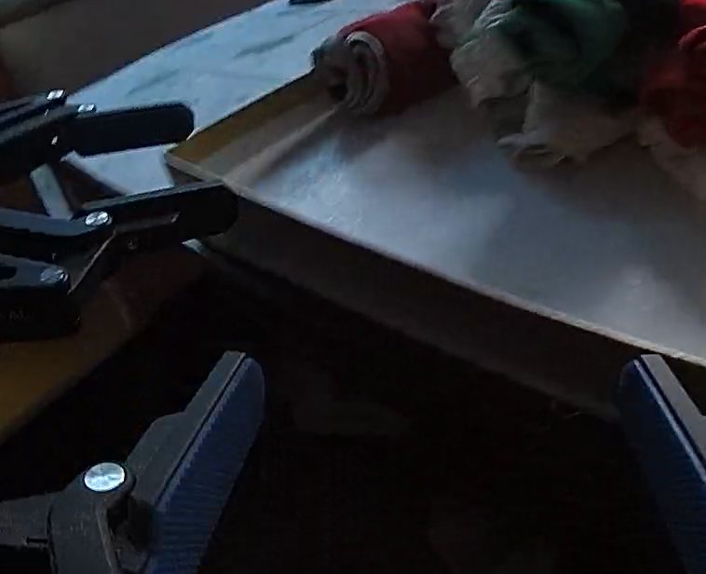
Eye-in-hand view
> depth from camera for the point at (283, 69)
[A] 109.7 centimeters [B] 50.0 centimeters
B
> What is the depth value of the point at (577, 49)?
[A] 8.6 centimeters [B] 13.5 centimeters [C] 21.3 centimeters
C
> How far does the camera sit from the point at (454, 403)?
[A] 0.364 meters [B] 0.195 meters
B
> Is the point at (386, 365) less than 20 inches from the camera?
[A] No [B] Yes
B
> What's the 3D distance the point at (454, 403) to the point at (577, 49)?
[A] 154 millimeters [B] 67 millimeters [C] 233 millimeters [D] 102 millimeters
A
